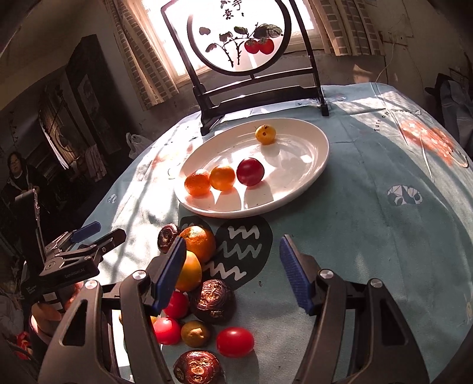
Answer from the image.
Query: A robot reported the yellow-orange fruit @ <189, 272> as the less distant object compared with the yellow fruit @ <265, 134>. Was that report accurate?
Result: Yes
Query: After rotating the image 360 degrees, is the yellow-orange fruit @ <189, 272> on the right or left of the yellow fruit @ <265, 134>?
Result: Left
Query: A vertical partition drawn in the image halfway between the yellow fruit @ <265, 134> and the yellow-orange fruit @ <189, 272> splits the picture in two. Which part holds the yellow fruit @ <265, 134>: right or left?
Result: Right
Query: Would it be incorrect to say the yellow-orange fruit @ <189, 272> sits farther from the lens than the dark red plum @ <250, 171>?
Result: Yes
